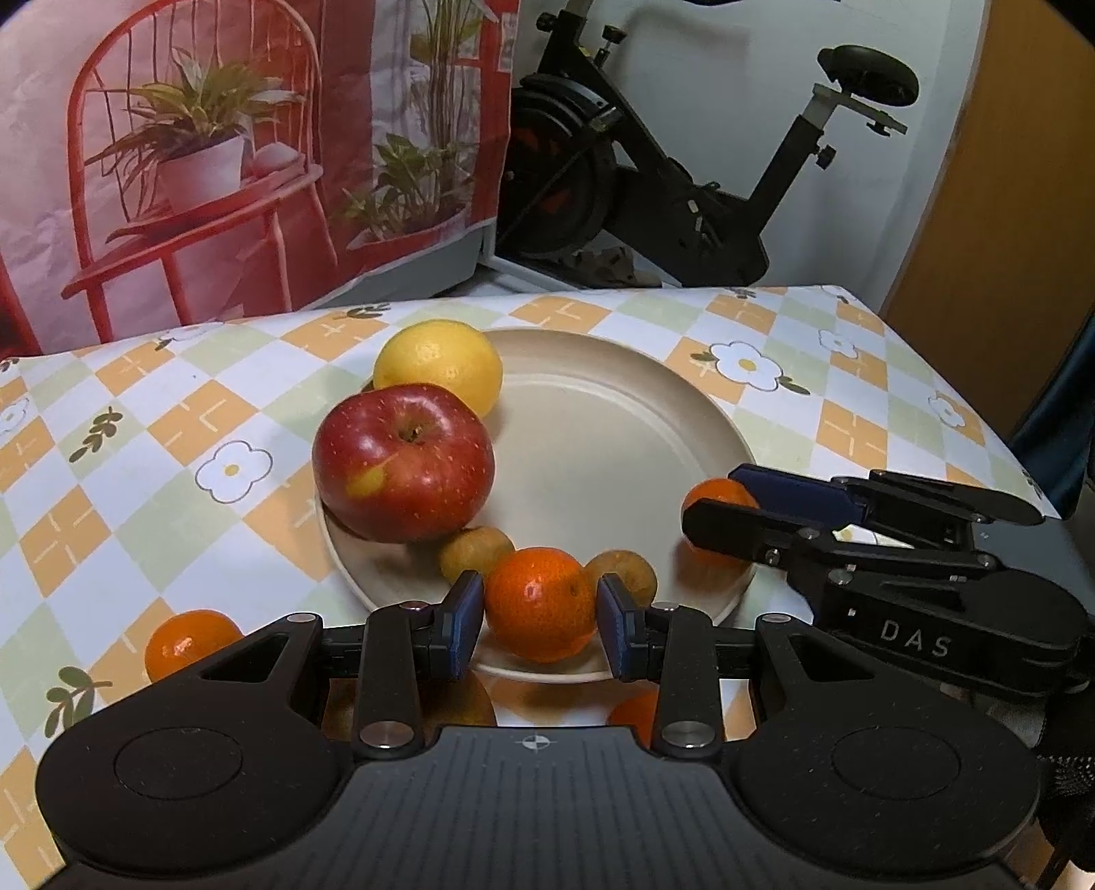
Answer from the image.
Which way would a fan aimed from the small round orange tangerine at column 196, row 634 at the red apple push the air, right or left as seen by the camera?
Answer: right
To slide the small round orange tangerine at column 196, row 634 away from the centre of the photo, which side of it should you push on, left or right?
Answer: right
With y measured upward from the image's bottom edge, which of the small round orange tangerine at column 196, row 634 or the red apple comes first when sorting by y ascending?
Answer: the small round orange tangerine
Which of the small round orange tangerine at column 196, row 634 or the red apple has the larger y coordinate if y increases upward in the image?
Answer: the red apple
